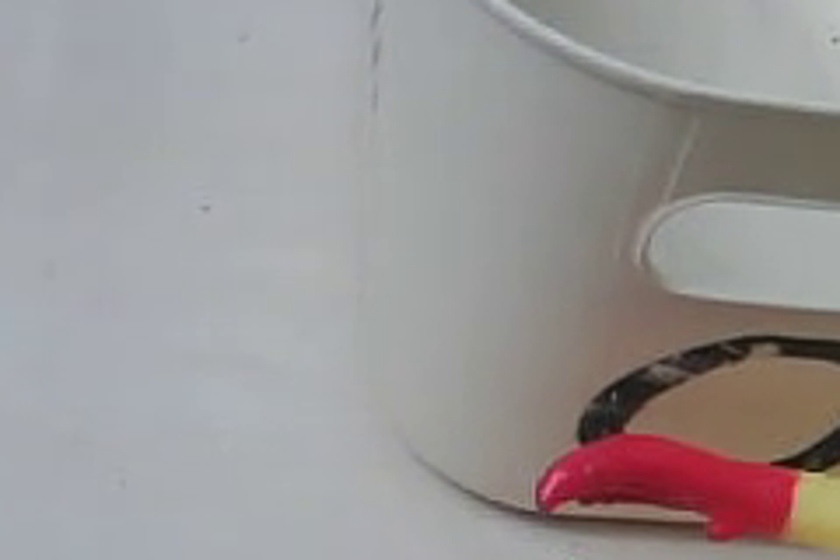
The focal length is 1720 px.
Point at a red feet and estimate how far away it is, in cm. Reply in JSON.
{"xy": [736, 495], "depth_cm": 31.7}
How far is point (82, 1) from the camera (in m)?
0.47
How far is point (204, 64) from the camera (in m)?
0.47
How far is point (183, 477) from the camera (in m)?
0.39
